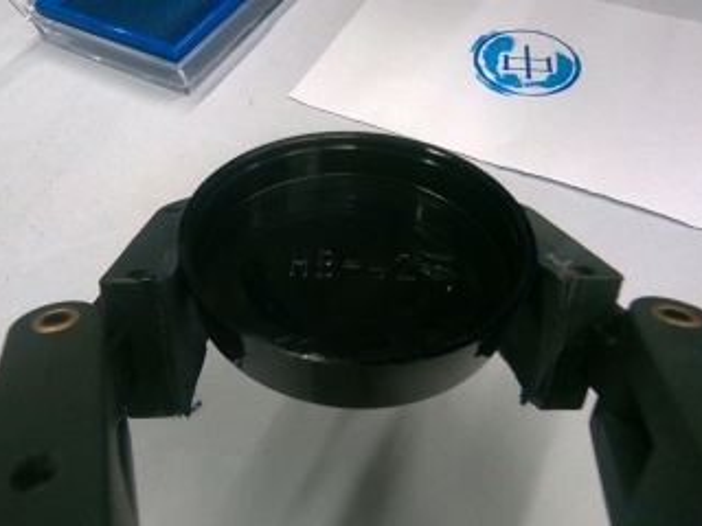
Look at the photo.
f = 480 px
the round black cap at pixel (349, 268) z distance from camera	3.3 inches
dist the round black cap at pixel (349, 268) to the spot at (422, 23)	6.5 inches
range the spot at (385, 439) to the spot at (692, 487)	3.2 inches
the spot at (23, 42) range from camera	8.2 inches
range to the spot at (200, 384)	5.1 inches
